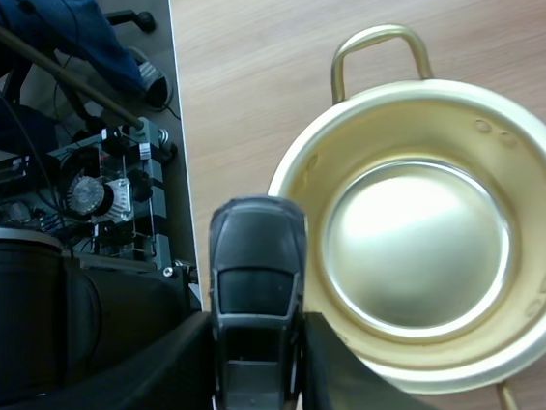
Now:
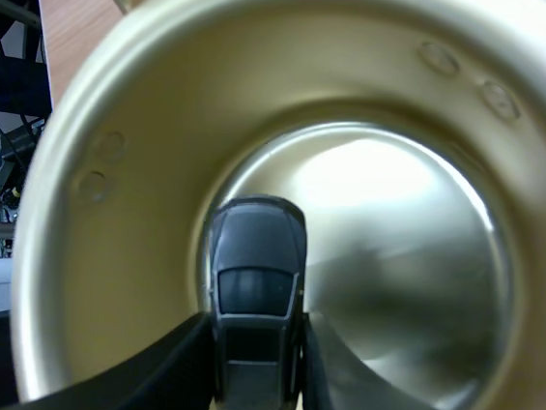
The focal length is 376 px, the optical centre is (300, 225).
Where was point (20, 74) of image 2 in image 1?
[6, 114]
